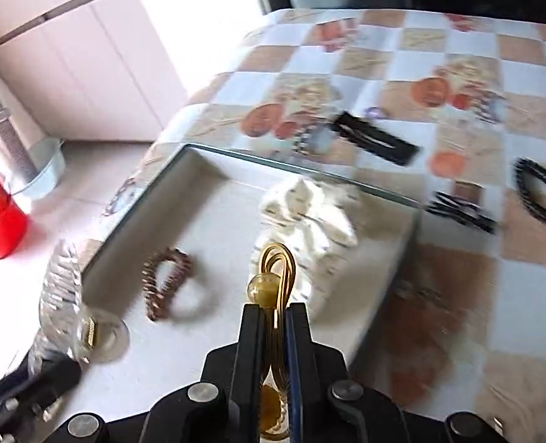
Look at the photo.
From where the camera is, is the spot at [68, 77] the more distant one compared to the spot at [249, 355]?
yes
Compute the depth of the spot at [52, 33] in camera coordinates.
Around 38.8 inches.
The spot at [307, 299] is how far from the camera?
8.8 inches from the camera.
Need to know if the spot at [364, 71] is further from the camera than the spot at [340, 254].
yes
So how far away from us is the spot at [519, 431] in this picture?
The camera is 6.5 inches from the spot at [519, 431].
